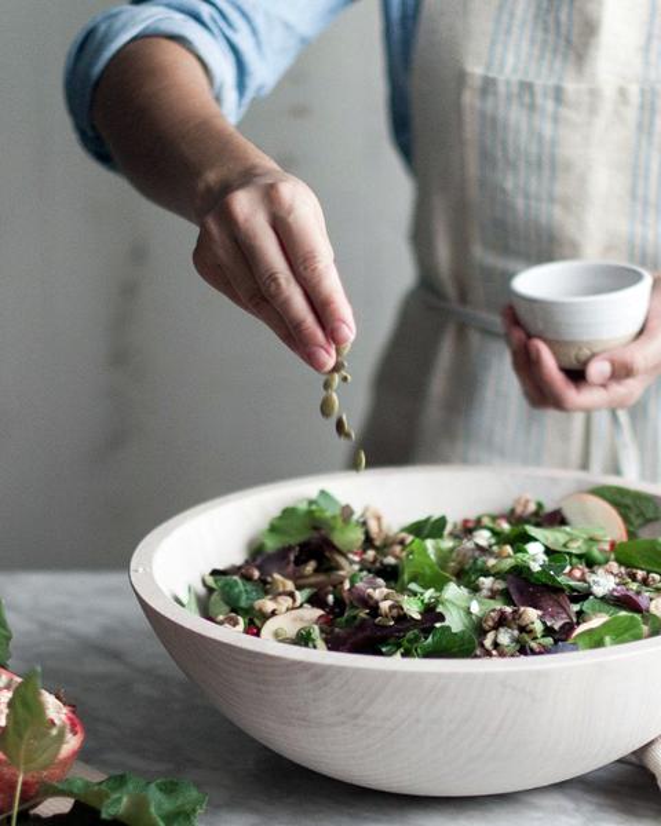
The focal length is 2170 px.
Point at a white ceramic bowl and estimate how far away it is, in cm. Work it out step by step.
Position in the image: (581, 306)
Endpoints: (514, 307), (649, 304)
Apparent size = √((649 − 514)² + (307 − 304)²) = 135 px
True size ≈ 9.7 cm
Depth = focal length × true size / apparent size = 2170 × 9.7 / 135 = 155.9 cm
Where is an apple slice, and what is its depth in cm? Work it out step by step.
Position in the image: (594, 515)
Endpoints: (563, 499), (627, 533)
Apparent size = √((627 − 563)² + (533 − 499)²) = 72 px
True size ≈ 4.9 cm
Depth = focal length × true size / apparent size = 2170 × 4.9 / 72 = 147.7 cm
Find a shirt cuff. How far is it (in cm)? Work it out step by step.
Position in the image: (119, 37)
Endpoints: (65, 80), (222, 44)
Apparent size = √((222 − 65)² + (80 − 44)²) = 161 px
True size ≈ 12.5 cm
Depth = focal length × true size / apparent size = 2170 × 12.5 / 161 = 168.5 cm
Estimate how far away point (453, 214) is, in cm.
177.6
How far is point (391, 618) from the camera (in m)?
1.28
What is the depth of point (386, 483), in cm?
151.8
